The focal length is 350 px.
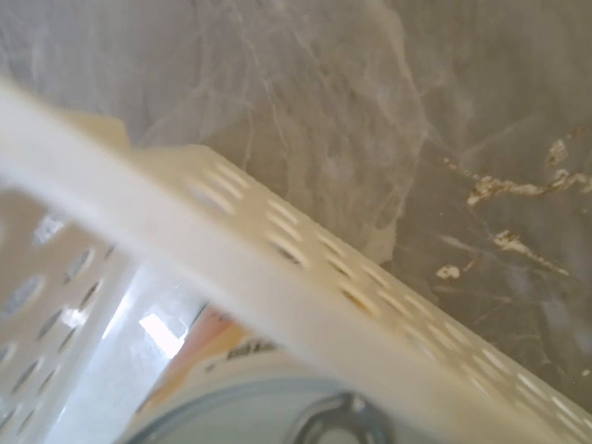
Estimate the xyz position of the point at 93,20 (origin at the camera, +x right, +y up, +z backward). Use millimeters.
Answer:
(-55, 51, -96)

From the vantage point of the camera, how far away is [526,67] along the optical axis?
4.10 inches

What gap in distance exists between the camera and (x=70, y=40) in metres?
0.097

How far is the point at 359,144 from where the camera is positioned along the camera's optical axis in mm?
106

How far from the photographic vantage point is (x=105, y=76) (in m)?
0.099

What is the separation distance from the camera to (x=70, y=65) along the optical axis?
9.9 cm

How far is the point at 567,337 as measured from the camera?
0.124 metres

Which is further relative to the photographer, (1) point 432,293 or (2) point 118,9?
(1) point 432,293

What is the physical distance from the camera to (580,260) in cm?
11.8

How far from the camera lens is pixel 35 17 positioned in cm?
9.6

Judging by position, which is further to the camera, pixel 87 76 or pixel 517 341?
pixel 517 341

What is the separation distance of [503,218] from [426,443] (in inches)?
3.25

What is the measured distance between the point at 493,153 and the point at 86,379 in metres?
0.154

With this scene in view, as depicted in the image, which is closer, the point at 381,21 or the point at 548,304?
the point at 381,21

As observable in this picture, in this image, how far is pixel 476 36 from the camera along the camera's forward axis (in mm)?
102

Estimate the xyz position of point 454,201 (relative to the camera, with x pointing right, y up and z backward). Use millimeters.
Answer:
(50, 6, -111)

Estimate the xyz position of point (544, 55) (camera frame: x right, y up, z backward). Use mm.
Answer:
(71, 44, -104)

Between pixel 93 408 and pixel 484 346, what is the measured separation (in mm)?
142

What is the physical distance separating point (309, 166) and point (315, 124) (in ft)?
0.038

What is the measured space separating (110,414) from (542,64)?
0.587ft
